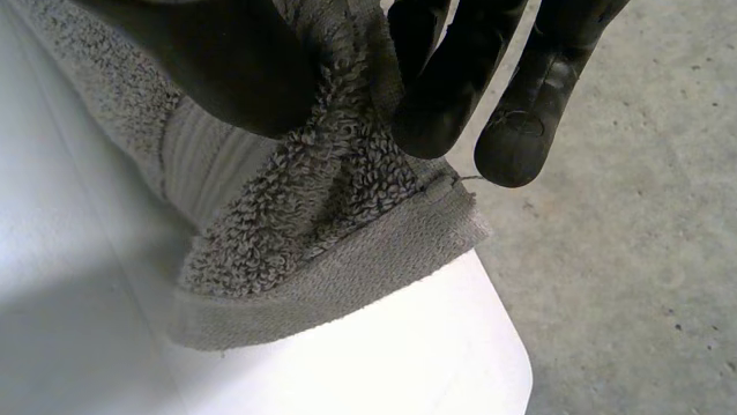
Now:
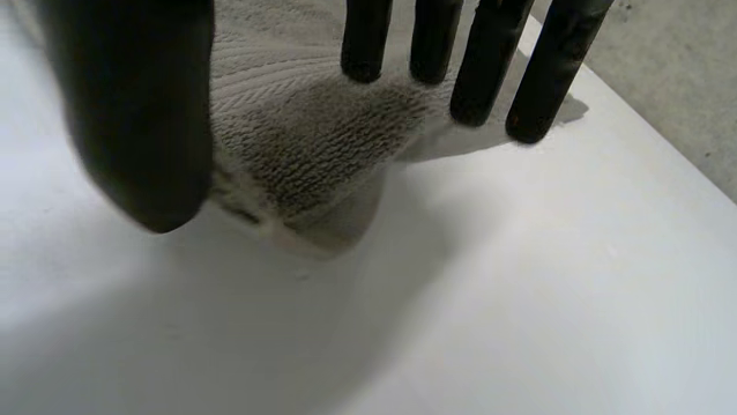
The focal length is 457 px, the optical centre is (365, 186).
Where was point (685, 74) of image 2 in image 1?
[472, 160]
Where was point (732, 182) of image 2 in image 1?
[482, 244]
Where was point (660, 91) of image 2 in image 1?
[454, 167]
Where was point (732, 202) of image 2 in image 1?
[478, 258]
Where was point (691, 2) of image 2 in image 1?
[486, 112]
